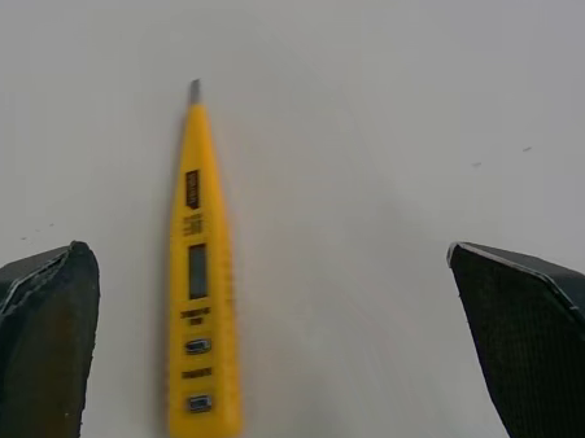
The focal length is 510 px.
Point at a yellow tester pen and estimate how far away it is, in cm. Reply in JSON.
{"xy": [205, 393], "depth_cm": 12.7}
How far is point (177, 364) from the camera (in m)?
0.132
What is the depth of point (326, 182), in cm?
16.5
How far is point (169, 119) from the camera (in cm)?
17.8
